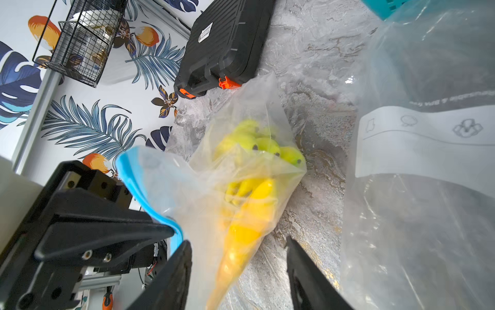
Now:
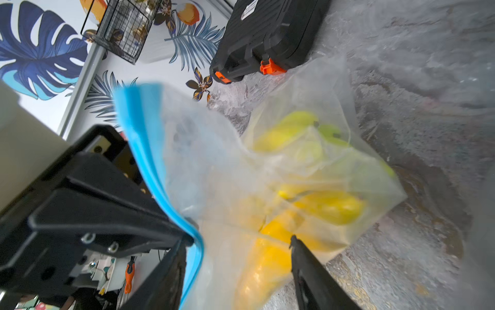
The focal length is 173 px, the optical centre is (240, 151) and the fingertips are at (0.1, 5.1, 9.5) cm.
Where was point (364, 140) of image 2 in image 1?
[295, 135]
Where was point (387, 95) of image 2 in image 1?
[309, 100]
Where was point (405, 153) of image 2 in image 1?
[322, 140]
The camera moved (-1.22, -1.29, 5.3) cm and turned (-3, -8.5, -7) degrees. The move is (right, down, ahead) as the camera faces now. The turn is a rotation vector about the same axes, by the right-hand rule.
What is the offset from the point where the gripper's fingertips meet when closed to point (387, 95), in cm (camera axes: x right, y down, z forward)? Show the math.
Same point in image 1: (309, 100)
Lens distortion: small
Without the rotation = (309, 100) rotated by (3, 8.5, 7) degrees = (349, 97)
Disparity in x = 349 − 387 = -38 px
Pixels from centre = 349 − 240 = 109 px
Depth = (focal length × move right − pixels from centre × move ahead) / disparity = (173 × (-1.22) − 109 × 5.3) / (-38) = (-211.06 − 577.7) / (-38) = -788.76 / (-38) = 20.8 cm
Right of the camera ≈ 17.8 cm
Down from the camera ≈ -6.3 cm
Offset = (right, down, depth) − fingertips = (17.8, -6.3, 20.8) − (0.1, 5.1, 9.5) = (17.7, -11.4, 11.3) cm
Would closing now pinch that exact spot? no
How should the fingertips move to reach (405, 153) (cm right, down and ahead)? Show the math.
Same point in image 1: (322, 140)
Lens distortion: small
Without the rotation = (322, 140) rotated by (3, 8.5, 7) degrees = (358, 142)
Disparity in x = 358 − 405 = -47 px
Pixels from centre = 358 − 240 = 118 px
Depth = (focal length × move right − pixels from centre × move ahead) / disparity = (173 × (-1.22) − 118 × 5.3) / (-47) = (-211.06 − 625.4) / (-47) = -836.46 / (-47) = 17.8 cm
Right of the camera = (x − centre x) × depth / focal length = (405 − 240) × 17.8 / 173 = 17.0 cm
Down from the camera = (y − centre y) × depth / focal length = (153 − 151) × 17.8 / 173 = 0.2 cm
Offset = (right, down, depth) − fingertips = (17.0, 0.2, 17.8) − (0.1, 5.1, 9.5) = (16.9, -4.9, 8.3) cm
Would closing now pinch that exact spot? no
